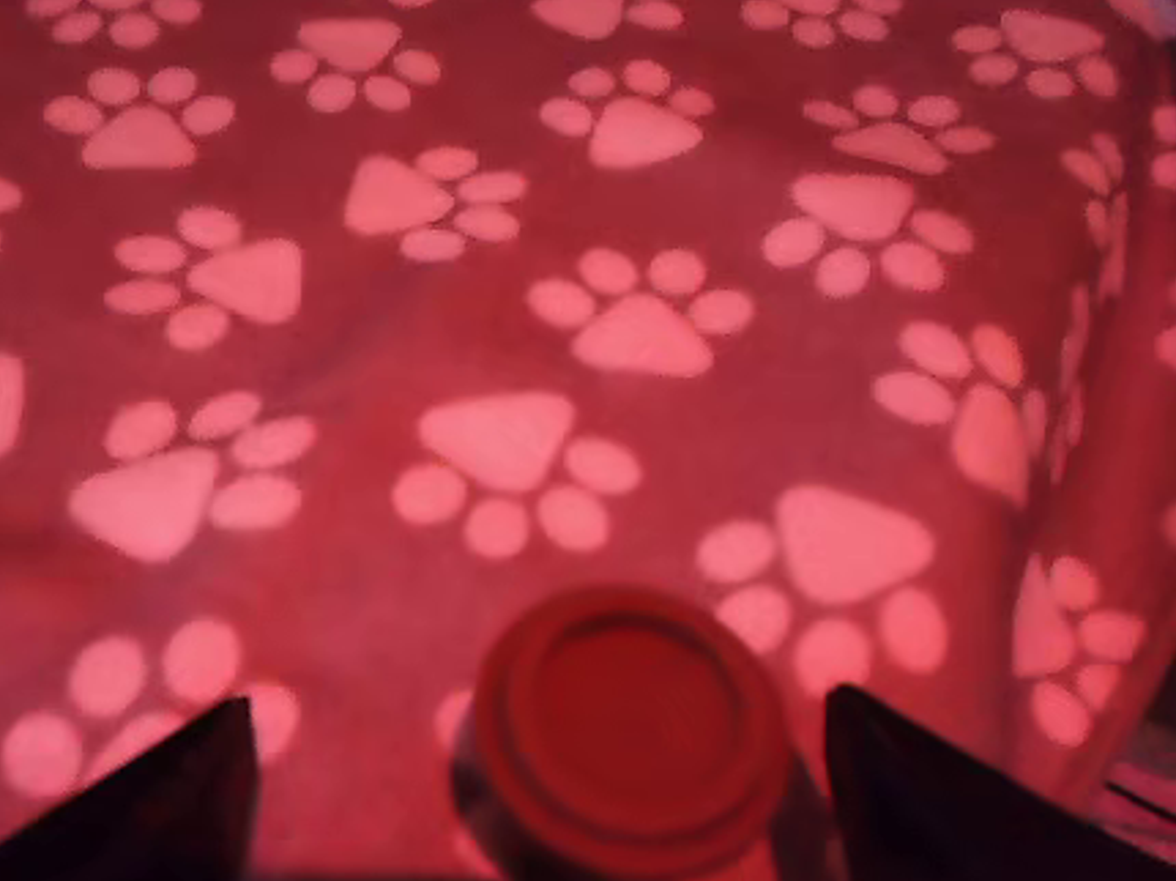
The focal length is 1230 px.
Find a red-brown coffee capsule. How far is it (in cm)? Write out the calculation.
Pixel: (624, 731)
Opposite edges: (506, 628), (722, 868)
Apparent size = √((722 − 506)² + (868 − 628)²) = 323 px
Real size ≈ 3.0 cm
Depth = focal length × real size / apparent size = 1230 × 3.0 / 323 = 11.4 cm
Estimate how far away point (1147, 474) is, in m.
0.221
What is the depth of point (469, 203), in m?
0.210
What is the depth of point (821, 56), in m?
0.244
